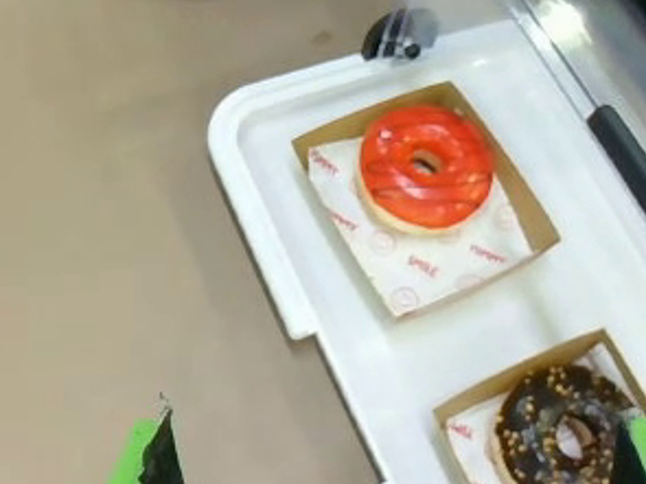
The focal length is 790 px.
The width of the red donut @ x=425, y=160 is 3.5 in.
